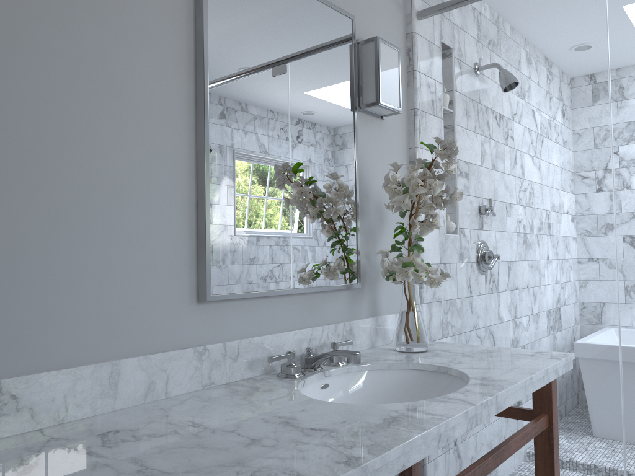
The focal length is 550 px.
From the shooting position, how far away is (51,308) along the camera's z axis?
113 cm

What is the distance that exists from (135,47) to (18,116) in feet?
1.12

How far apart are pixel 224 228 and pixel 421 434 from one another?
2.43ft

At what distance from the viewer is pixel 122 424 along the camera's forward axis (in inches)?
43.5

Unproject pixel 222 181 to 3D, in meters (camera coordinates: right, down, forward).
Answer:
(-0.25, -0.15, 1.47)

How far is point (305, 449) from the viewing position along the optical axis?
943 mm

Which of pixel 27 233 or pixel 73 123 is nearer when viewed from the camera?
pixel 27 233

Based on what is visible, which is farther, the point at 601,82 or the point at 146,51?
the point at 601,82

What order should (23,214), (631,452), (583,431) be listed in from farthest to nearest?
(583,431), (631,452), (23,214)

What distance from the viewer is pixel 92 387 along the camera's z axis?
3.84 feet

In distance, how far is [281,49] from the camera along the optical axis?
167 cm

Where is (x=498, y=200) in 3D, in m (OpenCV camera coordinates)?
(1.80, -0.37, 5.48)

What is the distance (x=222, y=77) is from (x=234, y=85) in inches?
1.6

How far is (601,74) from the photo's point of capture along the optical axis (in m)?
6.48

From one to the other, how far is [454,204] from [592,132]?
536 centimetres

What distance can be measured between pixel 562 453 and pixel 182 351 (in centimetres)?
416

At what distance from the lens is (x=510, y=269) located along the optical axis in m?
5.21

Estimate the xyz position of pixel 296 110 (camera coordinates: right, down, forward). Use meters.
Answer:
(-0.06, -0.40, 1.71)

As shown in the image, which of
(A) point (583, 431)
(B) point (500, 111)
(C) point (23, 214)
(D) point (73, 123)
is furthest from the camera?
(B) point (500, 111)

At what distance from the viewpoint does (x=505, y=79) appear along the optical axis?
5734 millimetres

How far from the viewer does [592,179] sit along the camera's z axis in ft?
20.0

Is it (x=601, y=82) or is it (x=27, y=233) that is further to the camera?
(x=601, y=82)

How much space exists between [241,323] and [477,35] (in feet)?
18.7
